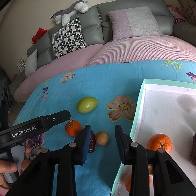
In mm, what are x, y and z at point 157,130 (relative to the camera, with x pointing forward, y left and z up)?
(129, -103, -55)

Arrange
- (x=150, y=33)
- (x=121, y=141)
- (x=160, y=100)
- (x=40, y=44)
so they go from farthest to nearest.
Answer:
(x=40, y=44) > (x=150, y=33) > (x=160, y=100) > (x=121, y=141)

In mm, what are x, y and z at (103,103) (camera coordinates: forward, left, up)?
(225, -14, -12)

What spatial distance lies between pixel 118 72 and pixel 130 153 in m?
0.261

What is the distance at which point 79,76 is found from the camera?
36.3cm

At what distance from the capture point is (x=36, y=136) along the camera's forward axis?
0.221 metres

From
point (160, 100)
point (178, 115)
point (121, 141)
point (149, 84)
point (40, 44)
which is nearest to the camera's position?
point (121, 141)

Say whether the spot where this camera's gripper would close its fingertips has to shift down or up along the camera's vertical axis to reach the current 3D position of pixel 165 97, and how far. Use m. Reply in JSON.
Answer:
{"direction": "up", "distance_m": 0.048}

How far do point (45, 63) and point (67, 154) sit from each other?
144.0 centimetres

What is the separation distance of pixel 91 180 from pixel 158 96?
0.704ft

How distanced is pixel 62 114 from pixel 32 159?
7.55 inches

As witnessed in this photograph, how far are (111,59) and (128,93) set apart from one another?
0.244m

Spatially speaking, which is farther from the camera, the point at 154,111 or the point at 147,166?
the point at 154,111

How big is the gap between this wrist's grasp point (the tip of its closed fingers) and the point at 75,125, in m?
0.074

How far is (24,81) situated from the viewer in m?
1.076

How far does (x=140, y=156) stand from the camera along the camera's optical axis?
0.183ft

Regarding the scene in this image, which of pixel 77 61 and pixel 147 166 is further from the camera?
pixel 77 61

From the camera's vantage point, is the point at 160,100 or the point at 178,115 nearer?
the point at 178,115

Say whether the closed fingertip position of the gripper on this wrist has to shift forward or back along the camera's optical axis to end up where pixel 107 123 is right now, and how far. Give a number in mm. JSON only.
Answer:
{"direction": "forward", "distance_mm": 57}

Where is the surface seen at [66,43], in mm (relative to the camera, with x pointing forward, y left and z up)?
(748, 315, 538)

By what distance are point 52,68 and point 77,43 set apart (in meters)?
0.334

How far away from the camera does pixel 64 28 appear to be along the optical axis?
28.58 inches

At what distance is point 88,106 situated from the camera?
20.7cm

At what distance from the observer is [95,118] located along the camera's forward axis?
20.3cm

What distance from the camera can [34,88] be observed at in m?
0.717

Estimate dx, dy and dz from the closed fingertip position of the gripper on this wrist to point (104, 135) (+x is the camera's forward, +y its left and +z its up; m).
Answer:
(0.019, -0.004, -0.019)

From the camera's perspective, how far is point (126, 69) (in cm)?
28.3
